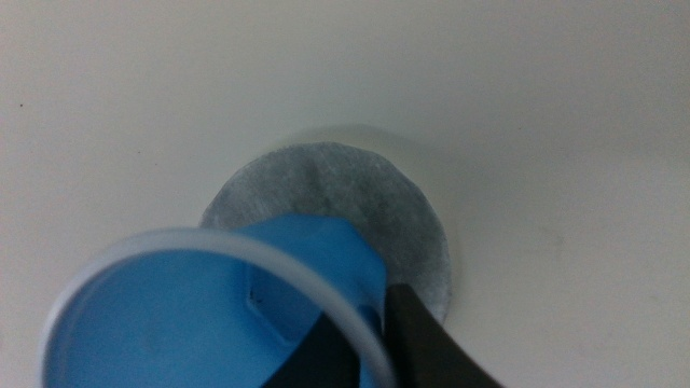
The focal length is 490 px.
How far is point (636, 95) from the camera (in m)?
0.162
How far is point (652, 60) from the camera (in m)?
0.162
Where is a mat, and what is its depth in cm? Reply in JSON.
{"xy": [322, 194], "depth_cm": 17.0}
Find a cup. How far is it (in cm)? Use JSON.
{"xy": [205, 313], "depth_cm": 16.2}
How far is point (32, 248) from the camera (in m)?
0.182
